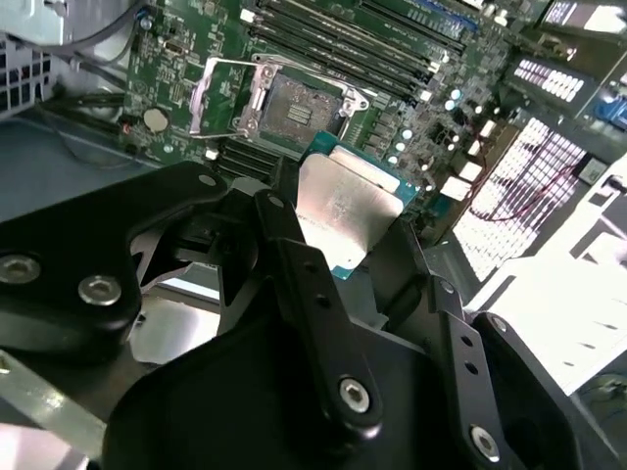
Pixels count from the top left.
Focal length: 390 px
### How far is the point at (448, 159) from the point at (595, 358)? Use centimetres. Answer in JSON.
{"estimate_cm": 40.5}

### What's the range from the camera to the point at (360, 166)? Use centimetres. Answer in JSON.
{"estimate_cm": 14.4}

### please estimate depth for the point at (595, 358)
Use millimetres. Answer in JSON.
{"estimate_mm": 533}

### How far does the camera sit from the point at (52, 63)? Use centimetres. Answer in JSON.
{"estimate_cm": 32.0}

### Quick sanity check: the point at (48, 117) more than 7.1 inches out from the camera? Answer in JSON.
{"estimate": true}

